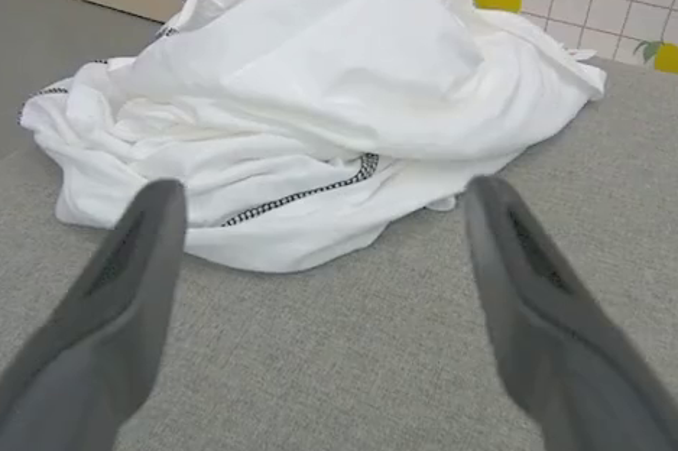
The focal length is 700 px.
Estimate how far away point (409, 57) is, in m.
0.303
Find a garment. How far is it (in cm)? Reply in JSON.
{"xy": [312, 97], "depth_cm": 29.4}
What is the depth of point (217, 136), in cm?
30.8
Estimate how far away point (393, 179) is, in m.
0.311
